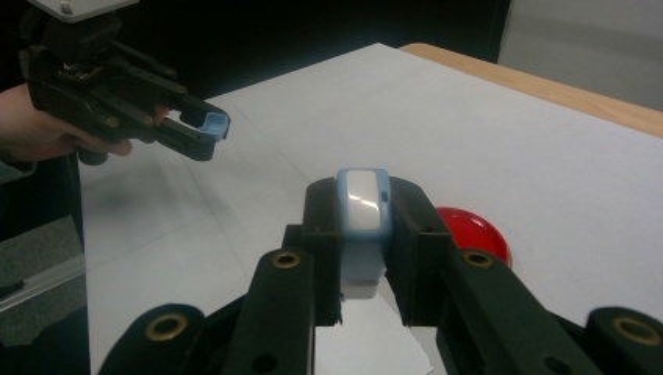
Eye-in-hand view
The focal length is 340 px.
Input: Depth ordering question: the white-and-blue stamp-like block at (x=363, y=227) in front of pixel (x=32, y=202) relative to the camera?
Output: Yes.
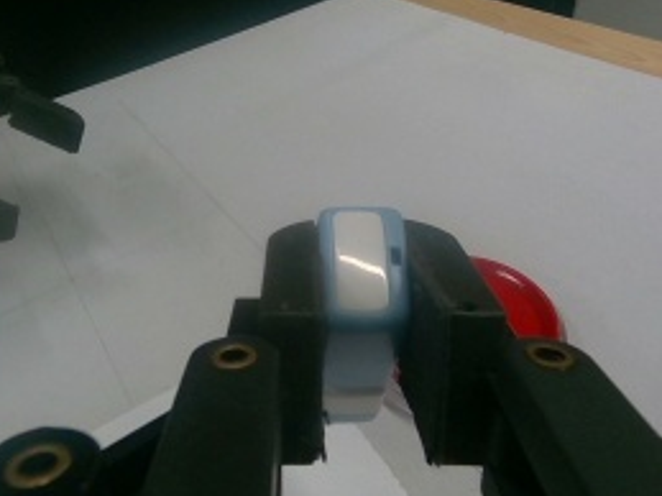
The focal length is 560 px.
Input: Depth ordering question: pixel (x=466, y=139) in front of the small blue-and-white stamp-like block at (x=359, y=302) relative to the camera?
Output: No.
